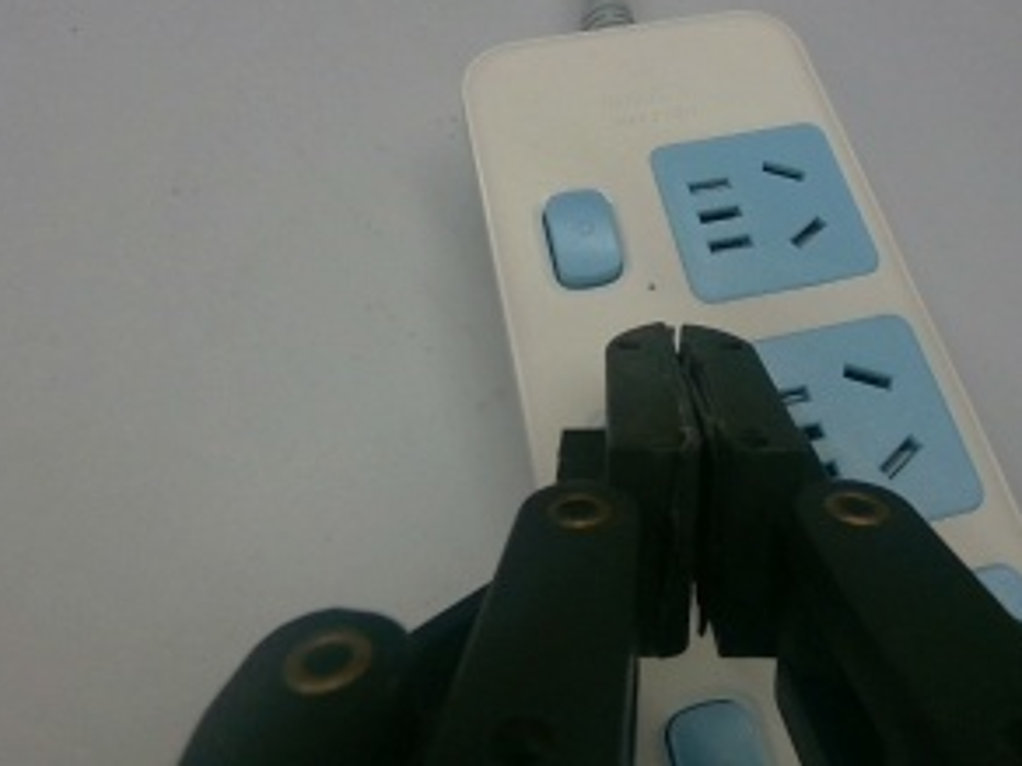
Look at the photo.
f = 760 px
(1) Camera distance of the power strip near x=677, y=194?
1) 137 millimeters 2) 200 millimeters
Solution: 1
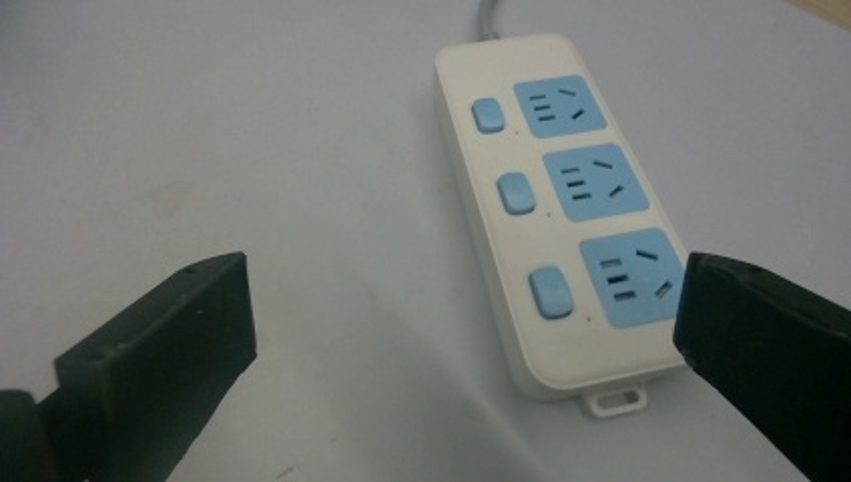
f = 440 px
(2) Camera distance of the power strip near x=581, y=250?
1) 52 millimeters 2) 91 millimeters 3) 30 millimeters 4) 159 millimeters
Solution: 4
